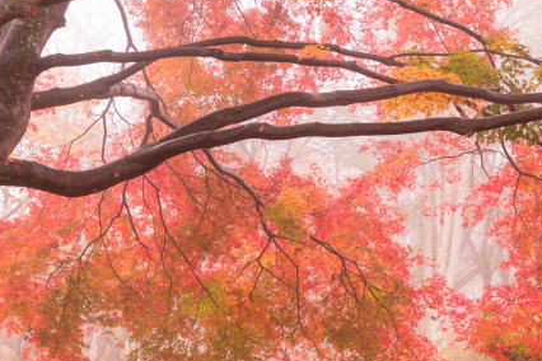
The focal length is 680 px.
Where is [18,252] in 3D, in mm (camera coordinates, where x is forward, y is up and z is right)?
(12096, -1317, -4596)

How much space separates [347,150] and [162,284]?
24.0m

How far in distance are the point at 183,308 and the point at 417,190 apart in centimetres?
2322

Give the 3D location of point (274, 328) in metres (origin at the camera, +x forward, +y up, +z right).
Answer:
(12.57, -2.77, 0.04)

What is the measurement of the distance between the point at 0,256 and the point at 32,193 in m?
8.40

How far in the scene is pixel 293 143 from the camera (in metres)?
34.8

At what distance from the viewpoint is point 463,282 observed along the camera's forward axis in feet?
98.9

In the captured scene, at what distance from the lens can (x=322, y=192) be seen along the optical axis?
1300 centimetres

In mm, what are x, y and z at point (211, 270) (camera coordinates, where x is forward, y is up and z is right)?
(12949, -1735, -1151)

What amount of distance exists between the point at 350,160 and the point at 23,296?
25015 millimetres

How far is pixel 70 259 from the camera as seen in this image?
455 inches

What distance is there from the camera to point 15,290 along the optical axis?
38.9 feet

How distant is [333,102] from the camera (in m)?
5.88

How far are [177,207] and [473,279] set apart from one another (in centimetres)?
2568

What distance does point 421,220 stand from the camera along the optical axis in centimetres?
3352

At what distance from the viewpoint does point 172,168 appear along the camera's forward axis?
11.4 meters

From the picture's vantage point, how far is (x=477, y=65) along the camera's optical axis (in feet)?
22.3

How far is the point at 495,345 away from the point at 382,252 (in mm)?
3190
